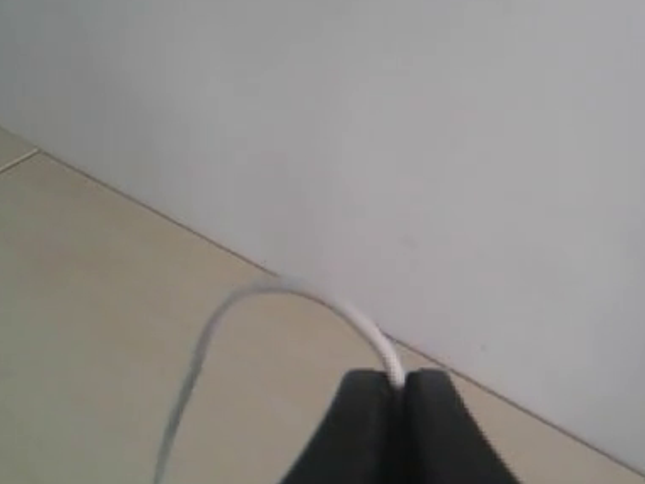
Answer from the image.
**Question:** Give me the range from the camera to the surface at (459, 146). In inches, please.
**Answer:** It's roughly 23.8 inches from the lens.

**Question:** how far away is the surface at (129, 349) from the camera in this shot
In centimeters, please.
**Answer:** 79.9 centimeters from the camera.

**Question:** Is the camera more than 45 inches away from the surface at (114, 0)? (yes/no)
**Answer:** No.

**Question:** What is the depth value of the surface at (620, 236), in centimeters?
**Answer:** Depth: 55.4 centimeters.

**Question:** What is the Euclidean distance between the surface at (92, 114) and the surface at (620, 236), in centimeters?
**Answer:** Looks like 60.2 centimeters.

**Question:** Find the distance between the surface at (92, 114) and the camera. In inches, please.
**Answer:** 36.6 inches.

